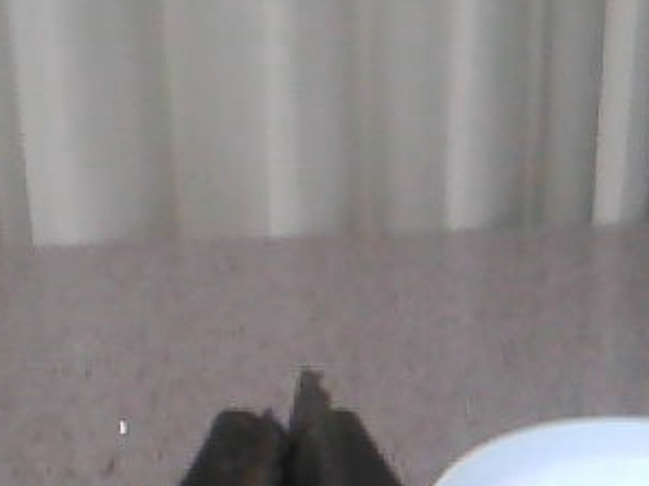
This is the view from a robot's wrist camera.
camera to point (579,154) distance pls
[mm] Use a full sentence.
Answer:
Relative to the camera, point (579,154) sits at a depth of 792 mm.
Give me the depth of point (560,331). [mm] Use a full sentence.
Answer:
The distance between the camera and point (560,331) comes out to 625 mm.
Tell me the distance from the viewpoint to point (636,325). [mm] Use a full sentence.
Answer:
The distance from the camera to point (636,325) is 628 mm.
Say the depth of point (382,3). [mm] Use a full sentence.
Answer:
From the lens, point (382,3) is about 750 mm away.
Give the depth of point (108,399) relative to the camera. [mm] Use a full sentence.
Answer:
The depth of point (108,399) is 560 mm.
